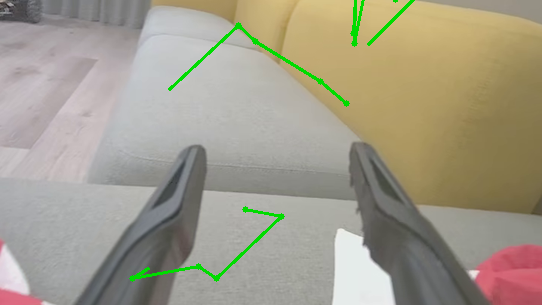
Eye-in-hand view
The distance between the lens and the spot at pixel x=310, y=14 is 54 in.
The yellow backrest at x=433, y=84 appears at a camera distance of 29 in.
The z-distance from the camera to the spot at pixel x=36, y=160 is 43 in.
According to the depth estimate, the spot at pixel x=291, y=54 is 60 in from the camera.
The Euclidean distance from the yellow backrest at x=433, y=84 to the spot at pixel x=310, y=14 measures 31 in.
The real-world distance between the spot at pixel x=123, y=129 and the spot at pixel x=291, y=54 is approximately 39 in.
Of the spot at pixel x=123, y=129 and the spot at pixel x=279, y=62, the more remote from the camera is the spot at pixel x=279, y=62.
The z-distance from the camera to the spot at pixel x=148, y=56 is 44 in.
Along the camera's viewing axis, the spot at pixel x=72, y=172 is 42 in out.
